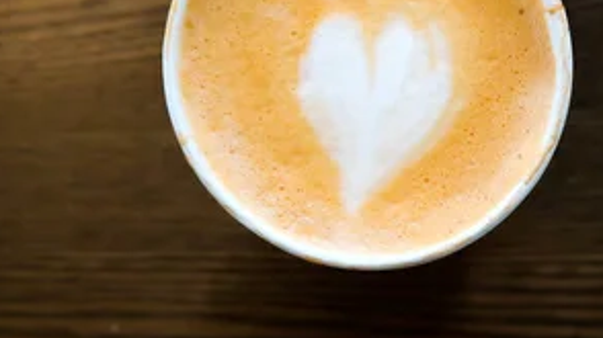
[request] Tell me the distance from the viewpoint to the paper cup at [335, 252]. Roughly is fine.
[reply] Around 33 centimeters.
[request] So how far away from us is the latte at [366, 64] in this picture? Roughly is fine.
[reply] Around 34 centimeters.
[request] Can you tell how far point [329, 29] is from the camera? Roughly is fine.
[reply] Around 34 centimeters.
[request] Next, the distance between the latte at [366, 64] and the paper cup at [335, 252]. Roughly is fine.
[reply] Around 4 centimeters.
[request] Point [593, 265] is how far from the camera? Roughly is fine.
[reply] Around 37 centimeters.
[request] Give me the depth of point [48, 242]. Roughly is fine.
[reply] Around 37 centimeters.
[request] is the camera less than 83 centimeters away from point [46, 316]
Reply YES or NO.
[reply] YES.
